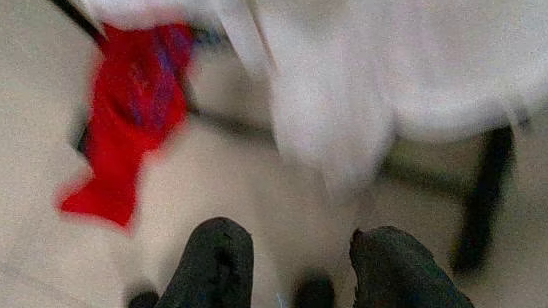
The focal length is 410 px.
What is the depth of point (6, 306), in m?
0.711
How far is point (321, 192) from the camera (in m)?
0.667
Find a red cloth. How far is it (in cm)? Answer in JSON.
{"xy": [137, 98], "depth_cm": 68.1}
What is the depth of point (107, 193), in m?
0.696
